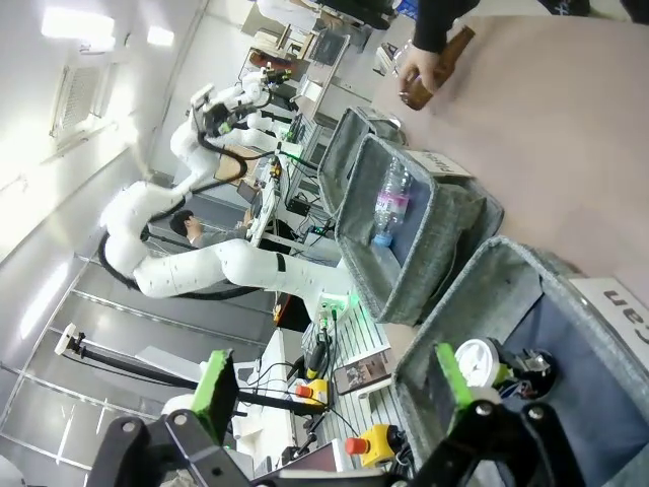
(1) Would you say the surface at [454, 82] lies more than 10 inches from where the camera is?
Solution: Yes
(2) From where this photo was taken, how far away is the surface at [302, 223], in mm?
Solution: That's 2862 millimeters.
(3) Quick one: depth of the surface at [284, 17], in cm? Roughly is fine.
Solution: The depth is 394 centimeters.
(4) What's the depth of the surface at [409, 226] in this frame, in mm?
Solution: Around 637 millimeters.
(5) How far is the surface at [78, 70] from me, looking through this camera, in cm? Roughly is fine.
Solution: The camera is 234 centimeters from the surface at [78, 70].
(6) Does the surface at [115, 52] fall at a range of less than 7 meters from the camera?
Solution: Yes
